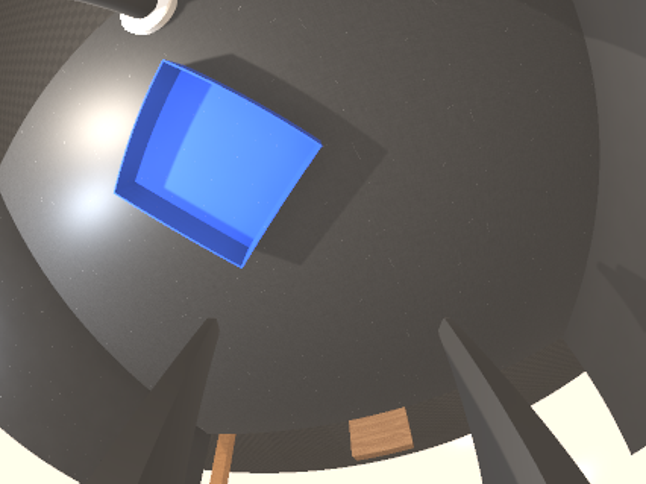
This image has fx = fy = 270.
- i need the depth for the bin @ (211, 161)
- 34.5 cm
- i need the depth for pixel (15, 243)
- 34.3 cm
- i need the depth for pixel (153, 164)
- 33.8 cm
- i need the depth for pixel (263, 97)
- 31.3 cm
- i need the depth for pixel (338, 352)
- 53.9 cm
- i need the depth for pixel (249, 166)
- 35.2 cm
